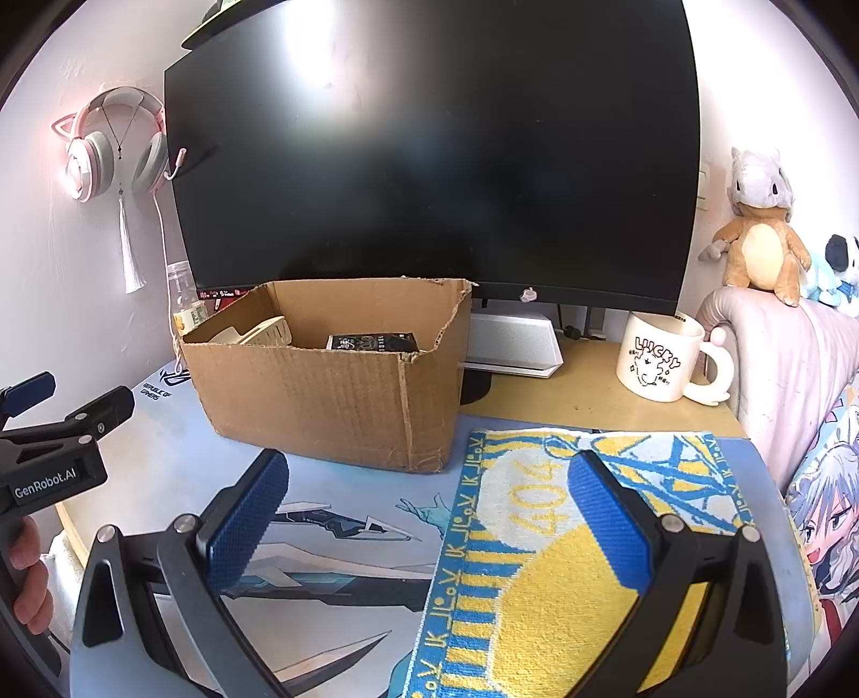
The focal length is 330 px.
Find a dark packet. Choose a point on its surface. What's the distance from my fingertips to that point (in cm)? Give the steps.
Where the fingertips would meet: at (430, 449), depth ≈ 12.9 cm
Dark packet: at (374, 341), depth ≈ 22.9 cm
Forward = object depth − fingertip depth = 22.9 − 12.9 = 10.0 cm
Right of the fingertips ≈ -3.8 cm
Down from the fingertips ≈ -4.8 cm
Straight-line distance = √(forward² + right² + down²) = √(10.0² + (-3.8)² + (-4.8)²) = 11.7 cm
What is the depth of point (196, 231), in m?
0.34
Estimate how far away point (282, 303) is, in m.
0.36
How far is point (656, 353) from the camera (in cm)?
28.2
